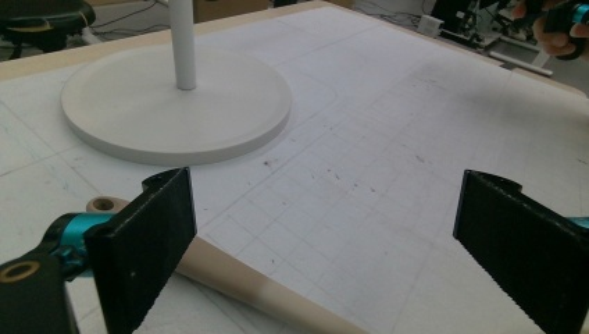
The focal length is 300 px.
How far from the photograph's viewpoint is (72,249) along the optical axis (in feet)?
0.22

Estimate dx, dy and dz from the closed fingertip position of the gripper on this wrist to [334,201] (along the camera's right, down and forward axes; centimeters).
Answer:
(2.0, 2.0, 11.4)

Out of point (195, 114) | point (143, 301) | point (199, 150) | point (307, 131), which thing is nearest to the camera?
point (143, 301)

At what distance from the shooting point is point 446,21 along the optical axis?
280.3cm

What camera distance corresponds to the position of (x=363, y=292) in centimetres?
17.4

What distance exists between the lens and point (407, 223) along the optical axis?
0.721ft

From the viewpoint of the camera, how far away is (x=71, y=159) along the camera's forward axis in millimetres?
216

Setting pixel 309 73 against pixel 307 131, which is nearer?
pixel 307 131

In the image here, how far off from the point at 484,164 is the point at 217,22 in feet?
1.41

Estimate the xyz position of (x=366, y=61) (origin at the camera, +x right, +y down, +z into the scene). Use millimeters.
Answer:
(108, -155, 448)

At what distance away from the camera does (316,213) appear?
21.4 centimetres

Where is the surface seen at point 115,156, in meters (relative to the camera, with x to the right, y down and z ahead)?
(-0.132, -0.007, 0.223)

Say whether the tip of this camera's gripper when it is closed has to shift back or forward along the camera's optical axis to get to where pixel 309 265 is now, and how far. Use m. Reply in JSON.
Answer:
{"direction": "forward", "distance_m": 0.070}

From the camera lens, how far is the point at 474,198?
0.293 feet

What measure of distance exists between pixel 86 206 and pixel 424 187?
0.803ft

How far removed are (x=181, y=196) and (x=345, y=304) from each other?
0.401 feet

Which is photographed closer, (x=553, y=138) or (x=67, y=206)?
(x=67, y=206)

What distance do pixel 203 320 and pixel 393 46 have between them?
512 mm

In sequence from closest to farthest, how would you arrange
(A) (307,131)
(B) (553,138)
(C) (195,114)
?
(C) (195,114) < (A) (307,131) < (B) (553,138)

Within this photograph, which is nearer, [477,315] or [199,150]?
[477,315]

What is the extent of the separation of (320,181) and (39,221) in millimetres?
184

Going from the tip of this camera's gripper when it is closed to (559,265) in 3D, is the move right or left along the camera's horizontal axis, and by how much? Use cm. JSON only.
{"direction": "right", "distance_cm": 4.5}

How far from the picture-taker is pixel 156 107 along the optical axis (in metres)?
0.26

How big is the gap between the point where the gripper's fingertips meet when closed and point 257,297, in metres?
0.08

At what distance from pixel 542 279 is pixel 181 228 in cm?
9.0

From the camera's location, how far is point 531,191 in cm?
27.2

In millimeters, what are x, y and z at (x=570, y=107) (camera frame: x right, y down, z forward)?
(402, -85, 434)
